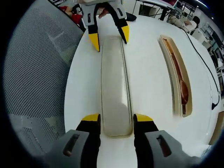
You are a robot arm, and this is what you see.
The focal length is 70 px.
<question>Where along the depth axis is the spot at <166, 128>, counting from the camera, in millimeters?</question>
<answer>105</answer>
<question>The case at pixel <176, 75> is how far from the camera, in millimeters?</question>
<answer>121</answer>
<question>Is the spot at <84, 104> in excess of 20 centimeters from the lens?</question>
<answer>No.</answer>
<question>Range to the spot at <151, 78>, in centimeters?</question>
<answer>14.2</answer>
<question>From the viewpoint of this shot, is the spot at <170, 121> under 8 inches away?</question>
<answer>Yes.</answer>
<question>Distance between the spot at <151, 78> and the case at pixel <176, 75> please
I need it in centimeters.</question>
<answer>6.4</answer>
